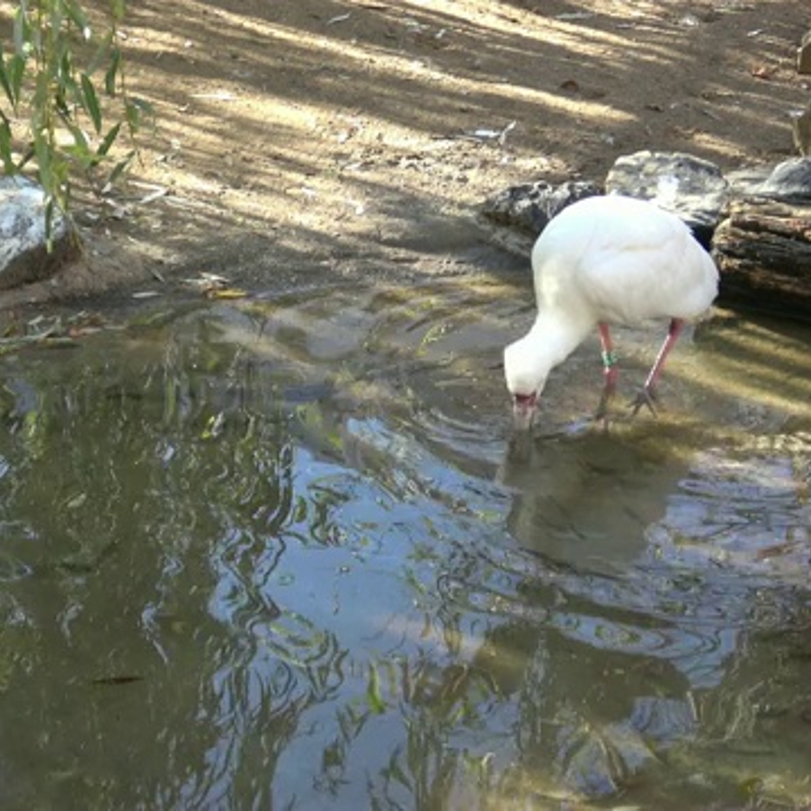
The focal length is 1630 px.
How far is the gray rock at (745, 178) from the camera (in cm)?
767.2
